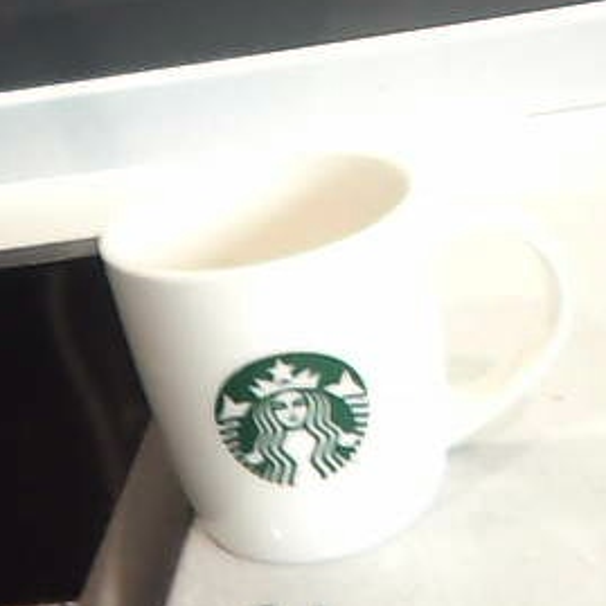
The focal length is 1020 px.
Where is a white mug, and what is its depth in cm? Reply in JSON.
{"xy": [275, 287], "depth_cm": 23.9}
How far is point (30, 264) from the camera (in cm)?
48.4
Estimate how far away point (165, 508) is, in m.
0.303
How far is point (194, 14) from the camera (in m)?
0.599
